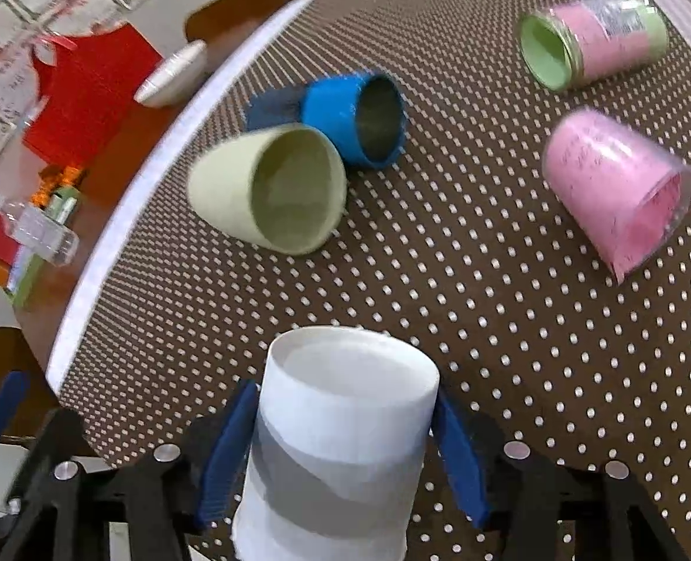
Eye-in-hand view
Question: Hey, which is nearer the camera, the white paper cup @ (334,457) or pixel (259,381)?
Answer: The white paper cup @ (334,457) is closest.

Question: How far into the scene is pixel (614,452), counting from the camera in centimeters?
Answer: Estimated at 12 centimeters.

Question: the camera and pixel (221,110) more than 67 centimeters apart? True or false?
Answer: false

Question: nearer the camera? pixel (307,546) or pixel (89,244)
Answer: Pixel (307,546), it seems.

